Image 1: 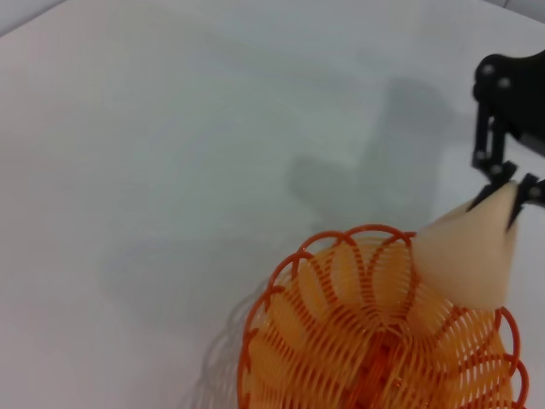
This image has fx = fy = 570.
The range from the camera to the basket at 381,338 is thirty-one centimetres.
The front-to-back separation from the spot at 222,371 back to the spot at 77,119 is eleven centimetres.
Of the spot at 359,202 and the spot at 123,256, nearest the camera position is the spot at 123,256.
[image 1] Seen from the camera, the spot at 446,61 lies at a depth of sixty-one centimetres.
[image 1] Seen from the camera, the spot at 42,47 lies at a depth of forty-five centimetres.
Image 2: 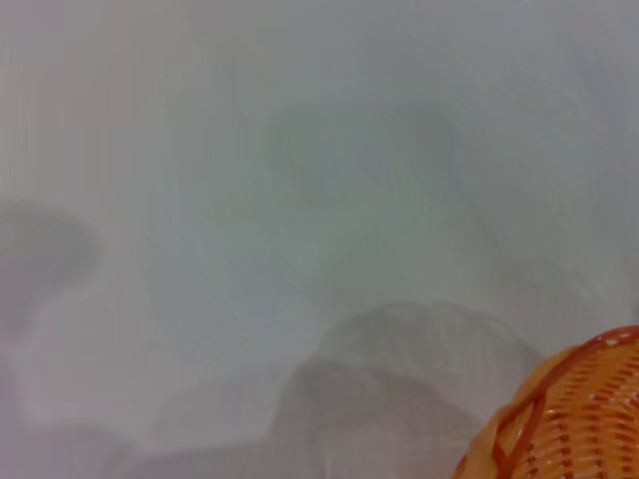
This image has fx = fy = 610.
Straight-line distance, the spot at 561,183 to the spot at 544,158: two centimetres.
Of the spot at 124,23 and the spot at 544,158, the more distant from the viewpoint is the spot at 544,158.
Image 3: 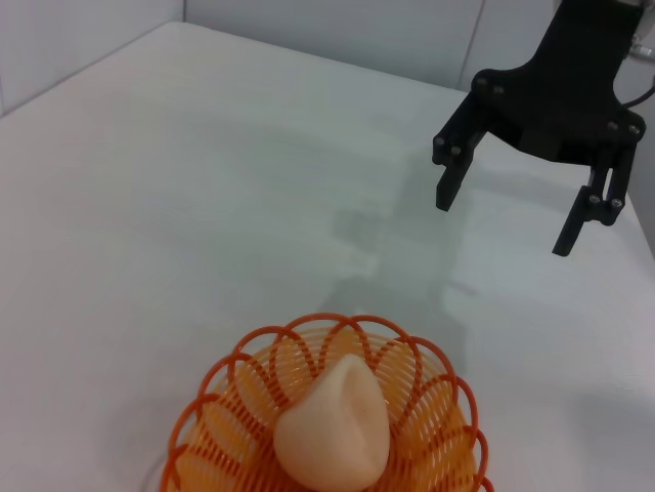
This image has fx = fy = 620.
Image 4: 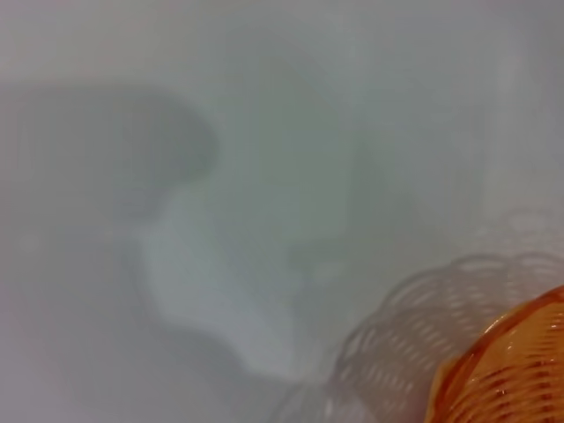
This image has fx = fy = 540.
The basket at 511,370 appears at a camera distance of twenty centimetres.
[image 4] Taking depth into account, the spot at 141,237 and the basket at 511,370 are fourteen centimetres apart.
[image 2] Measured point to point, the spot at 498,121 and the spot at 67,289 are twenty-seven centimetres apart.
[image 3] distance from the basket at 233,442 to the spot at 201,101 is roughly forty-four centimetres
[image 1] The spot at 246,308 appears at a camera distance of thirty-three centimetres.
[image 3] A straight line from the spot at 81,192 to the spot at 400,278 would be twenty-five centimetres long.
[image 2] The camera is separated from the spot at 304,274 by twenty-eight centimetres.
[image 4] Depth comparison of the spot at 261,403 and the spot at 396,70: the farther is the spot at 396,70.
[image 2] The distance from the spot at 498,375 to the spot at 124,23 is twenty-five centimetres.
